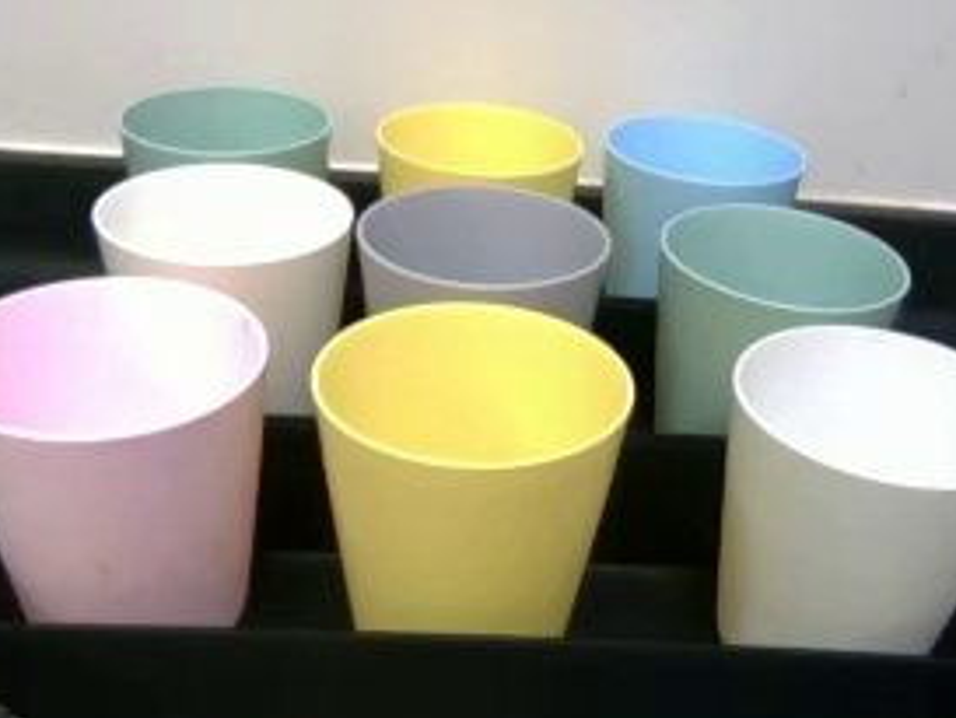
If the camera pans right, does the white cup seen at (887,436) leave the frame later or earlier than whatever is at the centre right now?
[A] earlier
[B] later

[B] later

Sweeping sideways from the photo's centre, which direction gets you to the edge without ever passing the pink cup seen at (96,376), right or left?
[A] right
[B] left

[A] right

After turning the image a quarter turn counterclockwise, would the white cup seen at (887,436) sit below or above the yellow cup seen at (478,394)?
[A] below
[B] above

[B] above

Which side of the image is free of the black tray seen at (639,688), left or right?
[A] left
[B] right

[A] left

